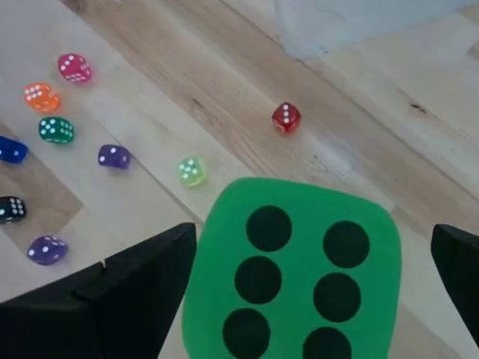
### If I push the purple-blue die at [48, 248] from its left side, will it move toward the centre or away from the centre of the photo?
toward the centre

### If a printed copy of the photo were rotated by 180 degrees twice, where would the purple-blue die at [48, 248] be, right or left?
left

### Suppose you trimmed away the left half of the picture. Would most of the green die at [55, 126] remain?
no

